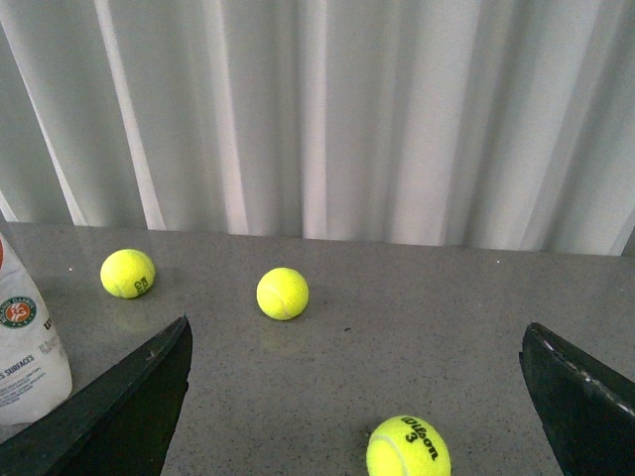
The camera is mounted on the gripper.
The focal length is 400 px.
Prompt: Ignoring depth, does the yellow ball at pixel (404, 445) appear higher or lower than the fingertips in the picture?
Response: lower

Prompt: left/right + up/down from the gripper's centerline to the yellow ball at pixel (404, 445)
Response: 0.059 meters right, then 0.219 meters down

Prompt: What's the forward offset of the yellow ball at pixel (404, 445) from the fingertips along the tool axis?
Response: roughly 0.109 meters

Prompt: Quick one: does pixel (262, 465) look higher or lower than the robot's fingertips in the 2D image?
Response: lower

